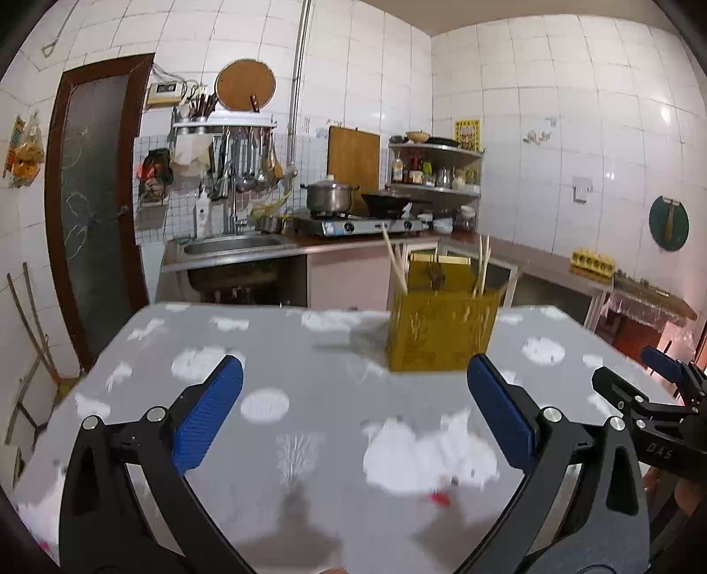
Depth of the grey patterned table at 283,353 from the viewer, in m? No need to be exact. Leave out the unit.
0.41

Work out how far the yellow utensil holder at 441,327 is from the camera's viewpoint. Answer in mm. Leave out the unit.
367

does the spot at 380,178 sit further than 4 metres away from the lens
no

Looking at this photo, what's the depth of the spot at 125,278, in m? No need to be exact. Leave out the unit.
1.14

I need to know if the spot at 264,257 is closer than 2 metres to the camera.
yes

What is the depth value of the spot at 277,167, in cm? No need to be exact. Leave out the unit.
144

